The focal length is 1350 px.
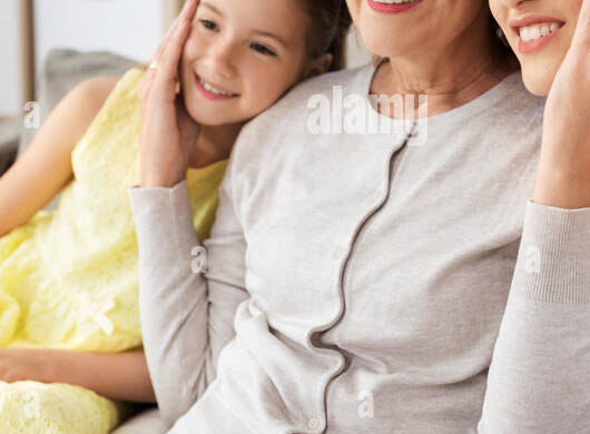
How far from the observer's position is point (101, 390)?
1.67m

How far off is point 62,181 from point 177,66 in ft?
1.08

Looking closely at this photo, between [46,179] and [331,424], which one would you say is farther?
[46,179]

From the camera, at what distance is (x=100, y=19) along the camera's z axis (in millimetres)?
3433

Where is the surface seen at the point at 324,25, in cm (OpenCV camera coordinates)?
(4, -23, 163)

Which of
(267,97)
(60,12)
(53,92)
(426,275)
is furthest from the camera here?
(60,12)

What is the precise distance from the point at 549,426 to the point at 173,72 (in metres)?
0.66

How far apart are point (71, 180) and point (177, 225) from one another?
14.2 inches

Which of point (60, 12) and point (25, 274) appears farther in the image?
point (60, 12)

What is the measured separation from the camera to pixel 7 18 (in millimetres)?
3544

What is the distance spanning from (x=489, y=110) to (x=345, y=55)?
370 mm

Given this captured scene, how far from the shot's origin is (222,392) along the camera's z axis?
1.48 meters

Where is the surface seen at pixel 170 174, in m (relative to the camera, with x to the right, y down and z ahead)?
(-0.14, -0.05, 1.58)

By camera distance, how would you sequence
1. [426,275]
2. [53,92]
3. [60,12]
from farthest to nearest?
1. [60,12]
2. [53,92]
3. [426,275]

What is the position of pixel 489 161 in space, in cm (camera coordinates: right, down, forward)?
(20, -6, 135)

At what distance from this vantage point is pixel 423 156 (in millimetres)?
1405

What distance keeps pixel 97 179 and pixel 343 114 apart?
406 millimetres

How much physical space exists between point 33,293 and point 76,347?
0.13m

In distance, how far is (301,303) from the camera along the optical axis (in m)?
1.43

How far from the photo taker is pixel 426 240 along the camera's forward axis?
1354 millimetres

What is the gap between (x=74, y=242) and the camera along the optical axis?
177cm

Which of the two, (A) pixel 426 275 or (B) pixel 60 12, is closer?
(A) pixel 426 275

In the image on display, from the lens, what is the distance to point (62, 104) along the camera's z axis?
186 centimetres
